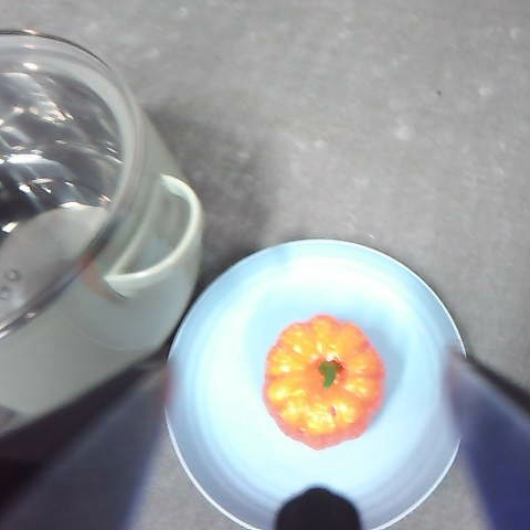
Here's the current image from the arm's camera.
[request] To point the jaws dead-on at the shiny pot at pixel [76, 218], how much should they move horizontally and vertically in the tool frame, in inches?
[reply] 7.4 inches left, then 1.5 inches down
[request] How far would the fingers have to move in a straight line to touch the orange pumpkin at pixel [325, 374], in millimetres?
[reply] 161 millimetres
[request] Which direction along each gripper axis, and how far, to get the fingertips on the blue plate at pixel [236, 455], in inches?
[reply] 1.9 inches left, then 6.4 inches down, then 5.7 inches forward
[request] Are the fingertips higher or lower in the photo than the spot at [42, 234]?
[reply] Lower
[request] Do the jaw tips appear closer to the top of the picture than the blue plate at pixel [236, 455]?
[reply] Yes
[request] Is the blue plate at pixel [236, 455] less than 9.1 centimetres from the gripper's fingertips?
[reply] No
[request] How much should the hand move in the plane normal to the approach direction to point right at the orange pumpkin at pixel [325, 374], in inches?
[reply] 0.4 inches right, then 3.7 inches down
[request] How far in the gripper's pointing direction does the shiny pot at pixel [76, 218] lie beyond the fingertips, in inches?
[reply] 10.8 inches
